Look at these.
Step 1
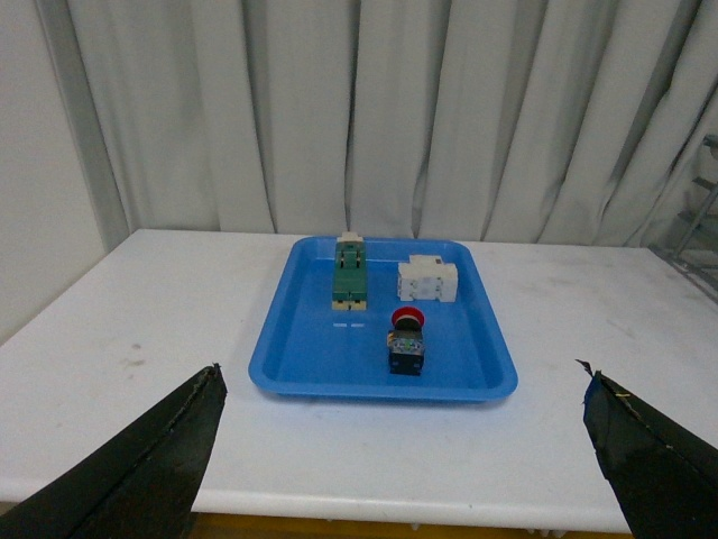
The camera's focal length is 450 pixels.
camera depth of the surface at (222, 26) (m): 0.564
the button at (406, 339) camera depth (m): 0.472
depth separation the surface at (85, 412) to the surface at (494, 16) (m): 0.124
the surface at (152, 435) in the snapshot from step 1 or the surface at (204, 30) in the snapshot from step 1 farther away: surface at (204, 30) in the snapshot from step 1
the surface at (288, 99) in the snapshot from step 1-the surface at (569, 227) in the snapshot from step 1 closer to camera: surface at (288, 99) in the snapshot from step 1
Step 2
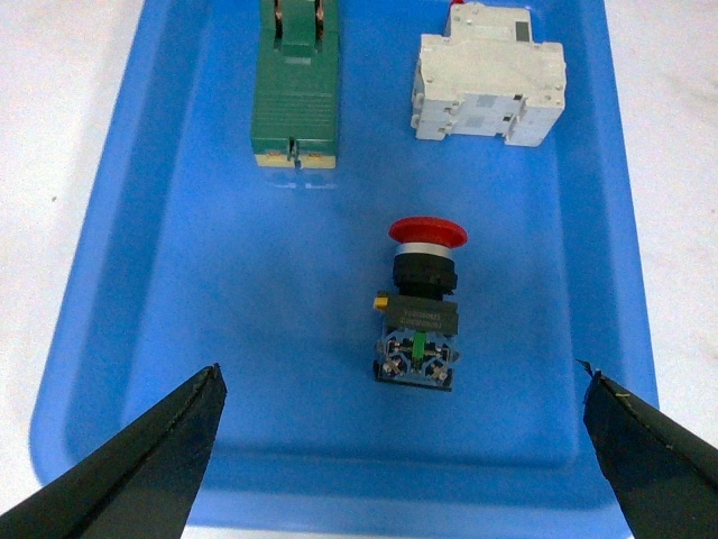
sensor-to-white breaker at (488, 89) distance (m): 0.226
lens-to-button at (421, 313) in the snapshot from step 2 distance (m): 0.193
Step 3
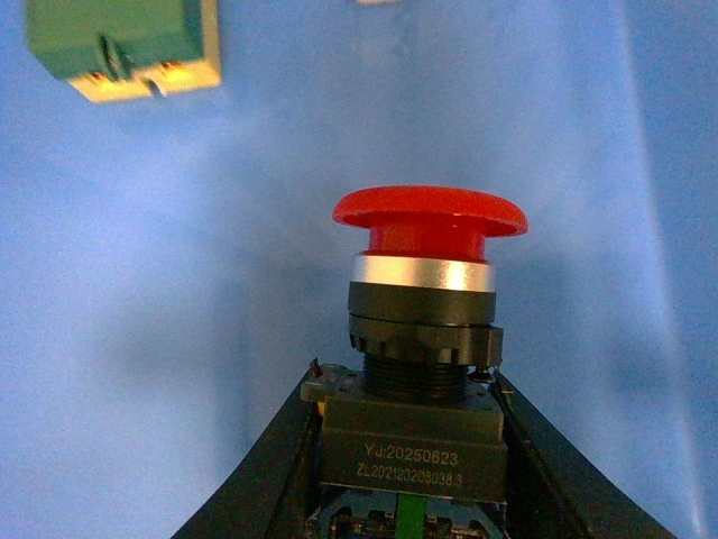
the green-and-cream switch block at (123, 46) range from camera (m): 0.115
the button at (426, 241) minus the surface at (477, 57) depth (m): -0.057
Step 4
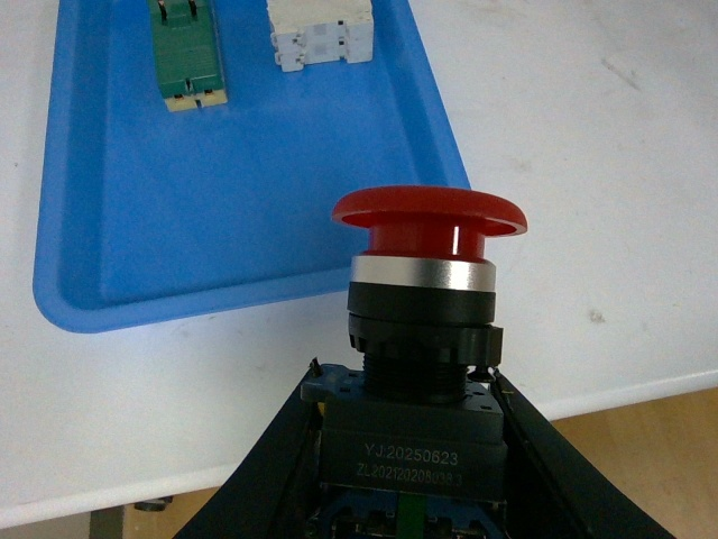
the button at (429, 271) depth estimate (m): 0.078
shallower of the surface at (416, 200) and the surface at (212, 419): surface at (416, 200)
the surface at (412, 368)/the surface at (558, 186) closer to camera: surface at (412, 368)
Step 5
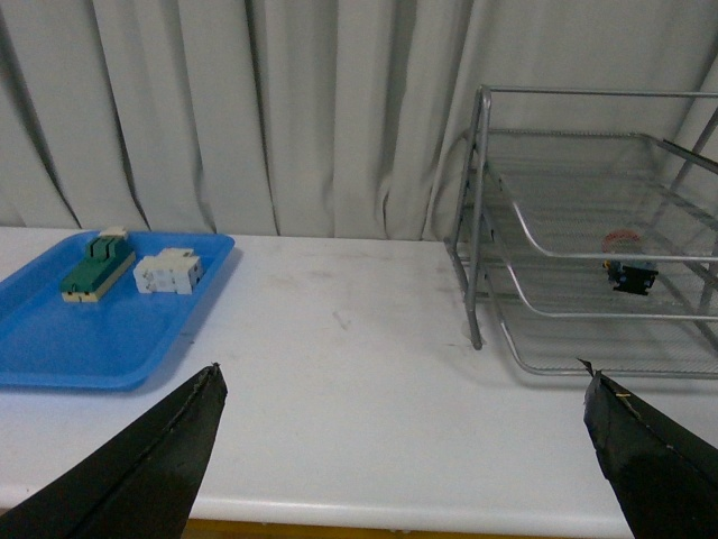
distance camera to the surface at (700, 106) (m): 0.590
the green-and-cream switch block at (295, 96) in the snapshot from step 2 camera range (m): 0.230
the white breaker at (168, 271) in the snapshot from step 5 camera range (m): 0.595
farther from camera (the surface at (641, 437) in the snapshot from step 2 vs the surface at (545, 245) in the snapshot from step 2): surface at (545, 245) in the snapshot from step 2
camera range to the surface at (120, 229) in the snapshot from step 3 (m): 0.137
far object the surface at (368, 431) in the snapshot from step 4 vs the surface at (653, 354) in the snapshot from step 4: surface at (653, 354) in the snapshot from step 4
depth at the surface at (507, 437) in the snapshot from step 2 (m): 0.210
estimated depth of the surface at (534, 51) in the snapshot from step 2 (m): 0.234
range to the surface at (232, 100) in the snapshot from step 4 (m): 0.337
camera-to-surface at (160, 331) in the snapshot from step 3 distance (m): 0.132
